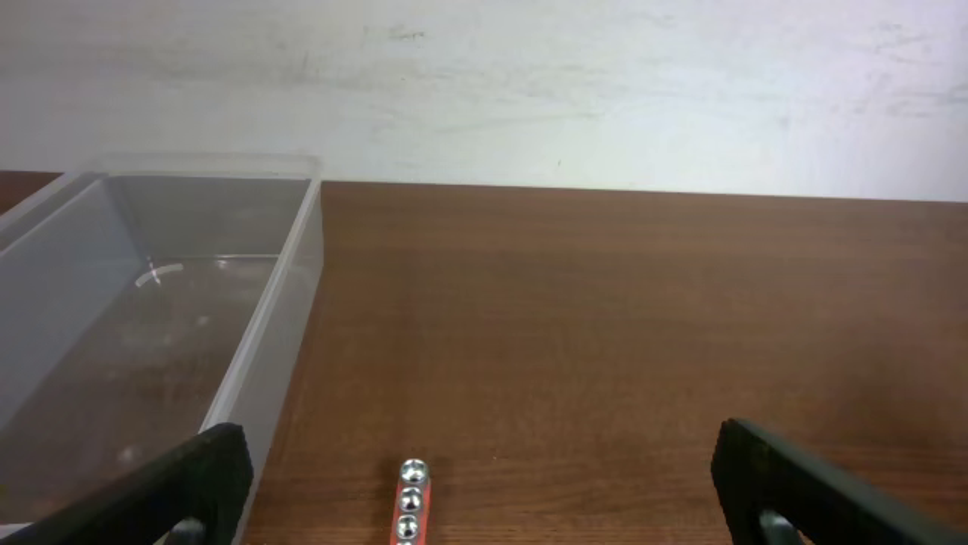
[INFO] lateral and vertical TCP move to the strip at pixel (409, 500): 41 millimeters left; 152 millimeters down.
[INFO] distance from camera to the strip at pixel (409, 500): 262 millimeters.
